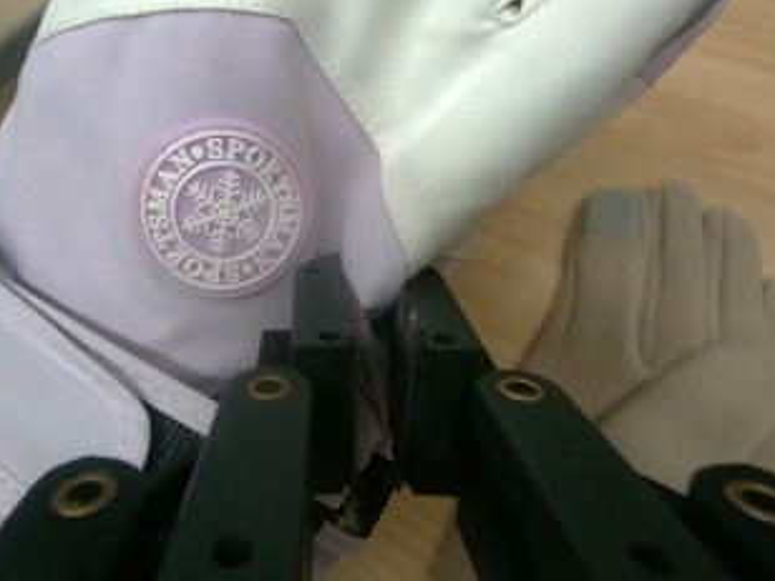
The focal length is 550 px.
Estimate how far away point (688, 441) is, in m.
0.154
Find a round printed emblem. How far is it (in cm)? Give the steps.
Location: (222, 204)
Opposite edges: (221, 129), (221, 293)
Size in pixels = 293 − 129 = 164 px
Physical size ≈ 2.6 cm
Depth = focal length × physical size ÷ size in pixels = 550 × 2.6 ÷ 164 = 8.7 cm
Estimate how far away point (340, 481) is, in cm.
7.9
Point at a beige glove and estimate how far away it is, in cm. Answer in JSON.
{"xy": [675, 348], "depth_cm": 17.4}
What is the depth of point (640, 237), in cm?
19.6
